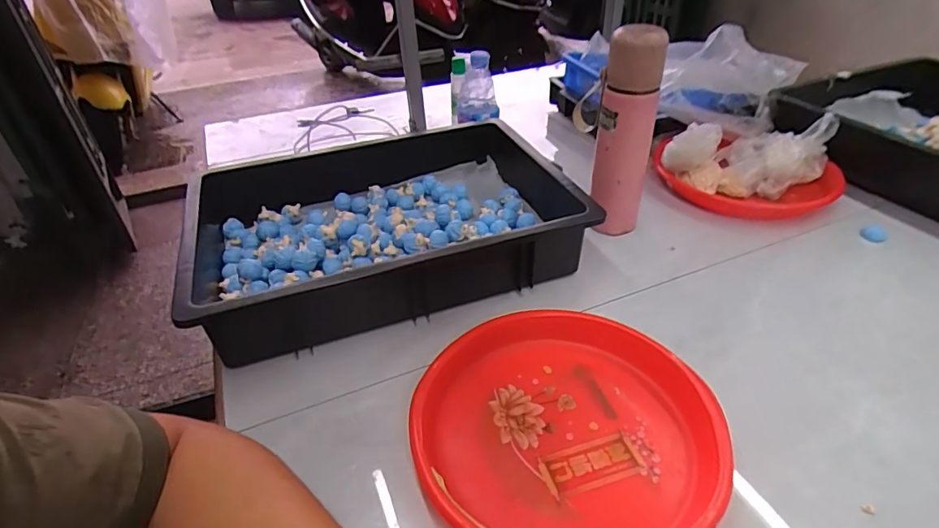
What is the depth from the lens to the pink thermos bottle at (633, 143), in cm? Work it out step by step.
Opposite edges: (642, 23), (607, 235)
Real size across the view ≈ 26.7 cm
Size in the image = √((642 - 607)² + (235 - 23)²) = 215 px
Focal length ≈ 510 px
Distance from the camera = focal length × real size / size in the image = 510 × 26.7 / 215 = 63.3 cm
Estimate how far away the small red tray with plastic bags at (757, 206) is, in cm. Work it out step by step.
Opposite edges: (651, 162), (845, 189)
Real size across the view ≈ 29.2 cm
Size in the image = √((845 - 651)² + (189 - 162)²) = 196 px
Distance from the camera = focal length × real size / size in the image = 510 × 29.2 / 196 = 76.0 cm
